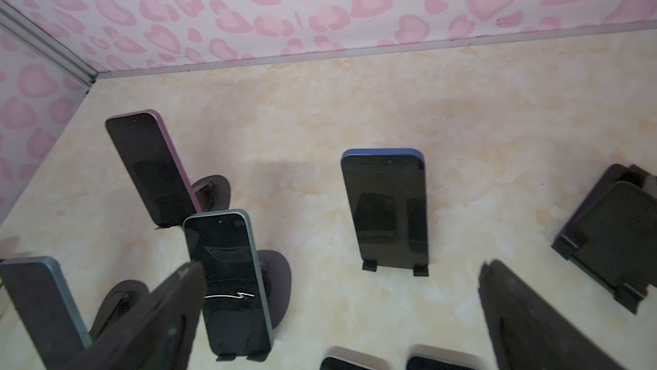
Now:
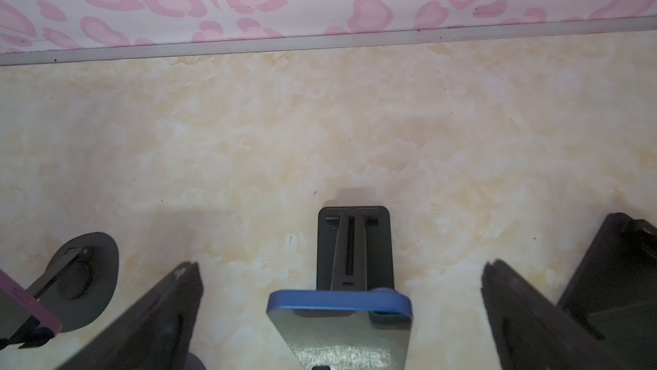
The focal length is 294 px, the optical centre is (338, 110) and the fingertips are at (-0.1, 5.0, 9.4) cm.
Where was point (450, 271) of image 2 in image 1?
[471, 205]
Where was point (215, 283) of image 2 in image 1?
[295, 208]
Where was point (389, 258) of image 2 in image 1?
[423, 196]
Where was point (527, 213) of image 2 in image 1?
[536, 166]
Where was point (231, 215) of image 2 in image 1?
[307, 165]
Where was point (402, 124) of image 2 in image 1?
[435, 104]
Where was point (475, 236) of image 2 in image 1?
[492, 181]
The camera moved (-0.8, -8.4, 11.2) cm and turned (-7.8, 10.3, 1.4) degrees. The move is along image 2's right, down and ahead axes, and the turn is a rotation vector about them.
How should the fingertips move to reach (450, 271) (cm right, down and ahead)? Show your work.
Same point in image 1: (471, 205)
Lens distortion: small
Without the rotation = (471, 205) rotated by (7.8, -10.3, -1.4) degrees = (410, 156)
Shift in y = 156 - 271 = -115 px
Pixels from centre = 156 - 110 = 46 px
Depth = (focal length × move down - pixels from centre × move ahead) / shift = (294 × (-8.4) - 46 × 11.2) / (-115) = (-2469.6 - 515.2) / (-115) = -2984.8 / (-115) = 26.0 cm
Right of the camera ≈ 9.9 cm
Down from the camera ≈ 13.3 cm
From the fingertips = (right, down, depth) - fingertips = (9.9, 13.3, 26.0) - (-0.1, 5.0, 9.4) = (10.0, 8.3, 16.6) cm
Would the fingertips close on that exact spot? no
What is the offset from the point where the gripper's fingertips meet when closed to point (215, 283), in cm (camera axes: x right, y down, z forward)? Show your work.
Same point in image 1: (295, 208)
Lens distortion: small
Without the rotation = (295, 208) rotated by (7.8, -10.3, -1.4) degrees = (243, 170)
Shift in y = 170 - 283 = -113 px
Pixels from centre = 170 - 110 = 60 px
Depth = (focal length × move down - pixels from centre × move ahead) / shift = (294 × (-8.4) - 60 × 11.2) / (-113) = (-2469.6 - 672) / (-113) = -3141.6 / (-113) = 27.8 cm
Right of the camera ≈ -11.7 cm
Down from the camera ≈ 15.3 cm
From the fingertips = (right, down, depth) - fingertips = (-11.7, 15.3, 27.8) - (-0.1, 5.0, 9.4) = (-11.6, 10.3, 18.4) cm
Would the fingertips close on that exact spot? no
